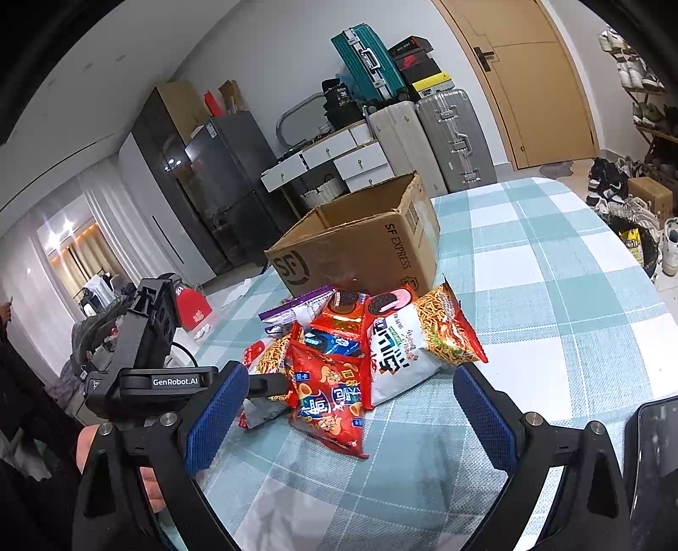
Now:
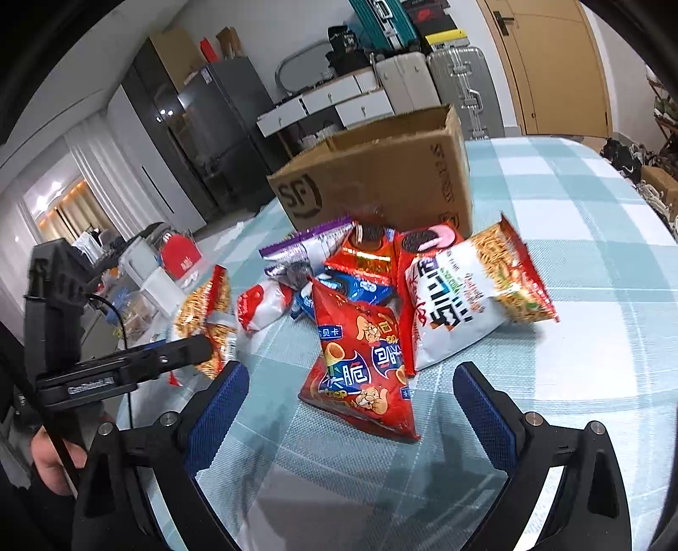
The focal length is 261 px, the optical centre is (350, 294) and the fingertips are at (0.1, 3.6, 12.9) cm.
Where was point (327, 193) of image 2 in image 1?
[313, 265]
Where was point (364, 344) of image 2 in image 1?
[326, 385]
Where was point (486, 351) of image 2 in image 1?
[430, 389]
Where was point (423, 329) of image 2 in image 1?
[374, 374]
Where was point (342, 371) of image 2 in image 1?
[309, 403]
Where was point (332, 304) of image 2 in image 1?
[304, 357]
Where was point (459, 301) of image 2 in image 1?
[399, 352]
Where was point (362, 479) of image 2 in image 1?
[326, 484]
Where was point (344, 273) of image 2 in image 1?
[324, 332]
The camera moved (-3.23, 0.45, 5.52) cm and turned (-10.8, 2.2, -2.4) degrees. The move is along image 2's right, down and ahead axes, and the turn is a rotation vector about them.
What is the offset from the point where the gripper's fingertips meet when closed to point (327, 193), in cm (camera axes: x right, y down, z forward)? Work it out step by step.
In image 1: (313, 265)
Lens distortion: small
With the camera's turn undone = (313, 265) rotated by (10.8, -2.2, 2.4) degrees = (303, 211)
Parallax in x = 303 − 327 = -24 px
Pixels from centre = 303 − 350 = -47 px
Depth = (focal length × move right − pixels from centre × move ahead) / parallax = (261 × (-3.23) − (-47) × 5.52) / (-24) = (-843.03 − (-259.44)) / (-24) = -583.59 / (-24) = 24.3 cm
Right of the camera ≈ -2.3 cm
Down from the camera ≈ -9.9 cm
Offset = (right, down, depth) − fingertips = (-2.3, -9.9, 24.3) − (0.1, 3.6, 12.9) = (-2.4, -13.5, 11.4) cm
Between the fingers? no
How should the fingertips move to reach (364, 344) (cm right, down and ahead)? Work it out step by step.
In image 1: (326, 385)
Lens distortion: small
With the camera's turn undone = (326, 385) rotated by (10.8, -2.2, 2.4) degrees = (315, 332)
Parallax in x = 315 − 364 = -49 px
Pixels from centre = 315 − 350 = -35 px
Depth = (focal length × move right − pixels from centre × move ahead) / parallax = (261 × (-3.23) − (-35) × 5.52) / (-49) = (-843.03 − (-193.2)) / (-49) = -649.83 / (-49) = 13.3 cm
Right of the camera = (x − centre x) × depth / focal length = (364 − 350) × 13.3 / 261 = 0.7 cm
Down from the camera = (y − centre y) × depth / focal length = (344 − 294) × 13.3 / 261 = 2.5 cm
Offset = (right, down, depth) − fingertips = (0.7, 2.5, 13.3) − (0.1, 3.6, 12.9) = (0.6, -1.1, 0.4) cm
Between the fingers? maybe
